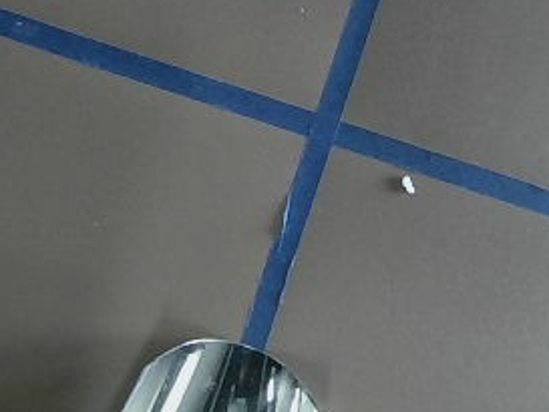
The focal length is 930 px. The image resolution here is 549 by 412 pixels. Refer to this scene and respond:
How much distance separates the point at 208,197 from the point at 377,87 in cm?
7.8

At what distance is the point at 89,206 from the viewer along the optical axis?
1.161ft

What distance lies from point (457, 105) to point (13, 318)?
0.189 m

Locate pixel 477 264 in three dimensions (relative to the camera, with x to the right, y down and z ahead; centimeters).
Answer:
(7.9, 2.3, 36.3)

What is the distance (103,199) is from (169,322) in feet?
0.174

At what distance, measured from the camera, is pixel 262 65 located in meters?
0.357

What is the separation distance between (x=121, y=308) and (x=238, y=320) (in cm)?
4.5

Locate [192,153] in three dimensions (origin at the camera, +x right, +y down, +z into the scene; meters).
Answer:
(-0.032, -0.020, 0.356)

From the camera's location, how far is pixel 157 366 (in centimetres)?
34.8

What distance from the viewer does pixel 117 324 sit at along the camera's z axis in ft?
1.165

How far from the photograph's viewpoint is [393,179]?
0.361m

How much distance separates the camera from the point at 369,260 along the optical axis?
361mm

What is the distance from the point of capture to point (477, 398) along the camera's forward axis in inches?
14.32

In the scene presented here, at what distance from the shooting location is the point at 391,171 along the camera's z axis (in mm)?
361

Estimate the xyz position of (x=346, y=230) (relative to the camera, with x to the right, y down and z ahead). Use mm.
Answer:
(28, 9, 360)

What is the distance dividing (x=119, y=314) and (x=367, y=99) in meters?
0.126

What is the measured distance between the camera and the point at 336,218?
360mm

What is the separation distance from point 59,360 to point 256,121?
117 millimetres
